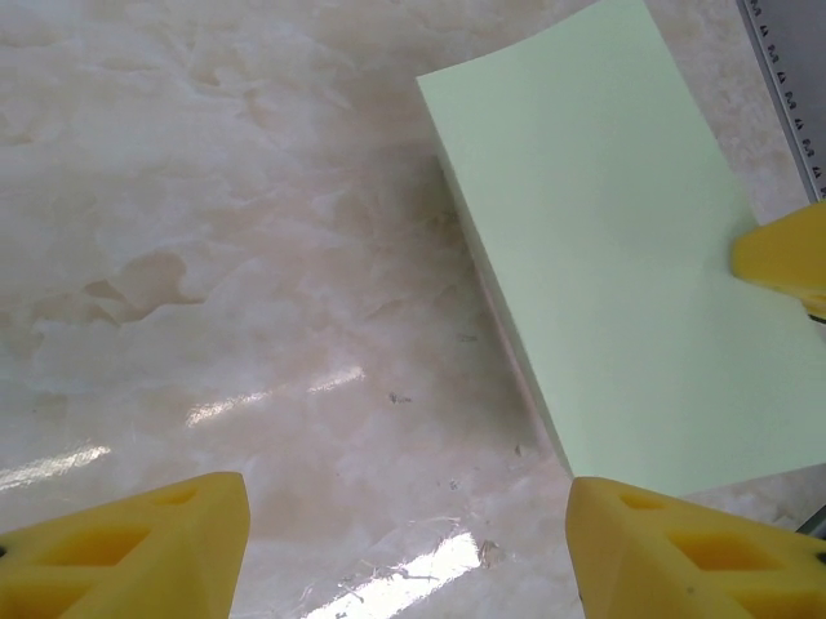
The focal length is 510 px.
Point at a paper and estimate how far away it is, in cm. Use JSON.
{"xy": [607, 246], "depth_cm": 20.4}
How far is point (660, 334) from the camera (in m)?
0.199
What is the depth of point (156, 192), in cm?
22.7
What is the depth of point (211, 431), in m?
0.220
